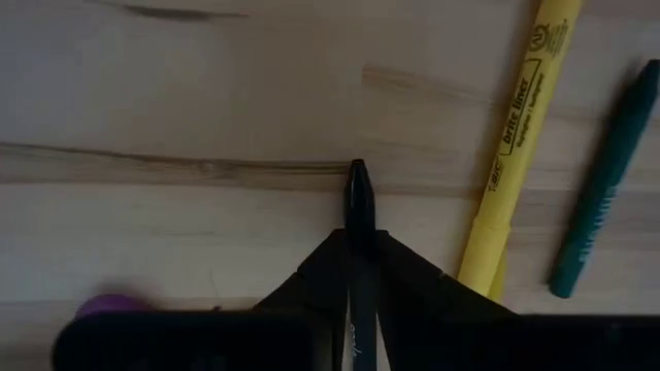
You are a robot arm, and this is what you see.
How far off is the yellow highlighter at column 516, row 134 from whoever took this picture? Looking through the camera, the yellow highlighter at column 516, row 134 is about 10.1 cm away.
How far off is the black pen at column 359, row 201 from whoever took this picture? Looking through the camera, the black pen at column 359, row 201 is about 10.4 cm away.
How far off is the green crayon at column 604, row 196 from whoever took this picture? Looking through the camera, the green crayon at column 604, row 196 is about 11.5 cm away.
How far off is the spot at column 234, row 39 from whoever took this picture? Looking through the camera, the spot at column 234, row 39 is about 8.4 cm away.
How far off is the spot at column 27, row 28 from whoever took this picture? Looking through the camera, the spot at column 27, row 28 is about 7.8 cm away.
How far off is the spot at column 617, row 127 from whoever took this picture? Looking through the camera, the spot at column 617, row 127 is about 10.8 cm away.
